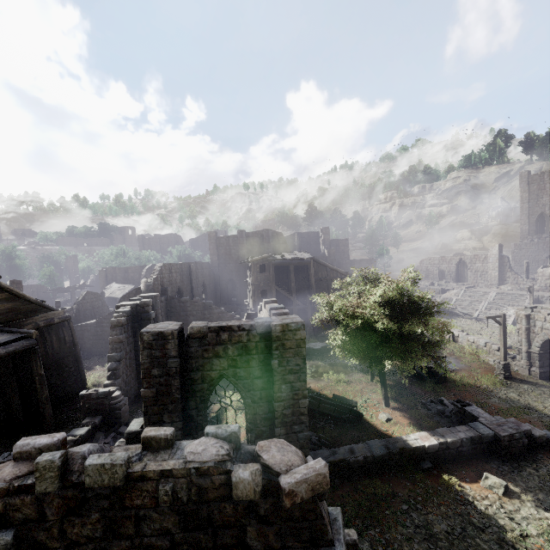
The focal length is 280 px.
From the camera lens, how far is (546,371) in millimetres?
19953

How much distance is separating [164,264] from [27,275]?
2255 inches

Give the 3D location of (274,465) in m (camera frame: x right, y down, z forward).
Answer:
(-0.01, 2.80, 4.04)

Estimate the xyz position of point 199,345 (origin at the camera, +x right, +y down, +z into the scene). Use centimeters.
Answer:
(-281, 265, 1027)

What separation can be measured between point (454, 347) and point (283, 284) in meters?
18.4

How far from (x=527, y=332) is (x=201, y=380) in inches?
939

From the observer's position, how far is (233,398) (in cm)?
1714

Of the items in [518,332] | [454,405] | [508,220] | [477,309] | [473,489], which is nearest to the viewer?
[473,489]

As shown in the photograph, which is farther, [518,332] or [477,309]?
[477,309]

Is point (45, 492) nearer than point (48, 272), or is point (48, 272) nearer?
point (45, 492)

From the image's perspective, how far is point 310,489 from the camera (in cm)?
395

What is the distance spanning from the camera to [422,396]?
18.0 meters

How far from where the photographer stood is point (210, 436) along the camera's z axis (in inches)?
168

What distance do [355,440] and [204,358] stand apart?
354 inches

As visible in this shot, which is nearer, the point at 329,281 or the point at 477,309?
the point at 329,281

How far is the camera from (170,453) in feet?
13.6

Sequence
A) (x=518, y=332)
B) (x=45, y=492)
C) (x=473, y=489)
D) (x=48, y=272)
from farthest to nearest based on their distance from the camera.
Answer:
1. (x=48, y=272)
2. (x=518, y=332)
3. (x=473, y=489)
4. (x=45, y=492)

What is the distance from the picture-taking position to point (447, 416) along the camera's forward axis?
1508 cm

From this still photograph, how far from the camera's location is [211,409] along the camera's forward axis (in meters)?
16.8

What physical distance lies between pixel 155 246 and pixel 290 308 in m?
52.7

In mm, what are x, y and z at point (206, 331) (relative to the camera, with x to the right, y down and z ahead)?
(-2546, 2098, 10250)

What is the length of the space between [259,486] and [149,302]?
18.2 metres

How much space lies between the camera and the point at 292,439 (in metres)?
10.6
